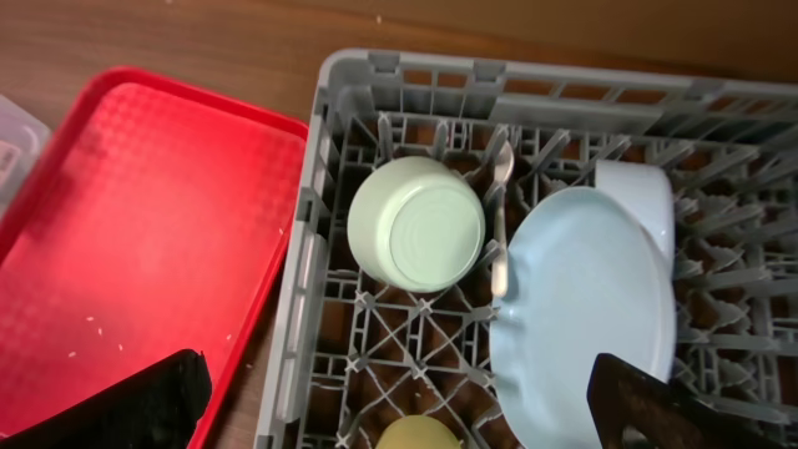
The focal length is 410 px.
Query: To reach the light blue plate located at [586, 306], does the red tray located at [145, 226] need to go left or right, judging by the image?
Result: Right.
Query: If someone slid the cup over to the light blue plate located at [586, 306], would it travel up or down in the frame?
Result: Down.
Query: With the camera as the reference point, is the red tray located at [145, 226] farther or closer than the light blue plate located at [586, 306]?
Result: Farther.
